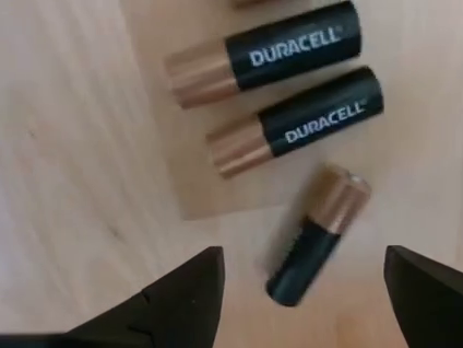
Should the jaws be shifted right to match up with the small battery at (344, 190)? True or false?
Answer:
True
